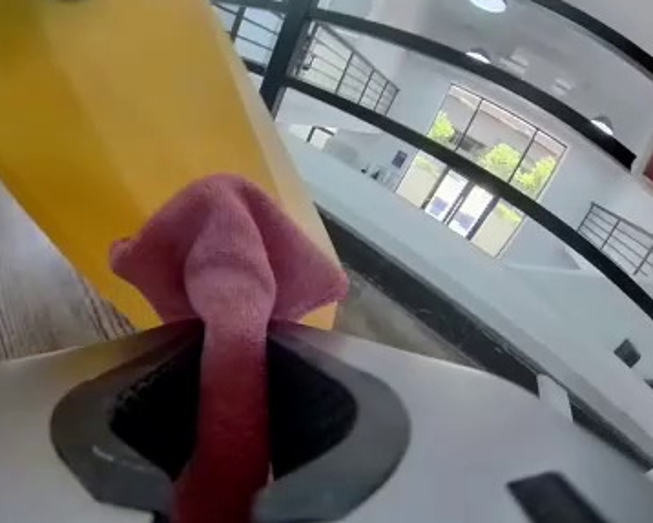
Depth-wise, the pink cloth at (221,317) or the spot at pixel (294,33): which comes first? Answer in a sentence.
The pink cloth at (221,317) and the spot at pixel (294,33) differ in depth, and the closer of them is the pink cloth at (221,317).
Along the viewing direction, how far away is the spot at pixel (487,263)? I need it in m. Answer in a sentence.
The distance between the lens and the spot at pixel (487,263) is 0.621 meters.
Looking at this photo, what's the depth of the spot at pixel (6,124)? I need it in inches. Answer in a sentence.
The range from the camera to the spot at pixel (6,124) is 2.3 inches.
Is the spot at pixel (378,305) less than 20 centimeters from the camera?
No.
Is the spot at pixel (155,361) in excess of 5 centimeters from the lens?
Yes.
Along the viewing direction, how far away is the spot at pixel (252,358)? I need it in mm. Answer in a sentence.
The spot at pixel (252,358) lies at roughly 90 millimeters from the camera.
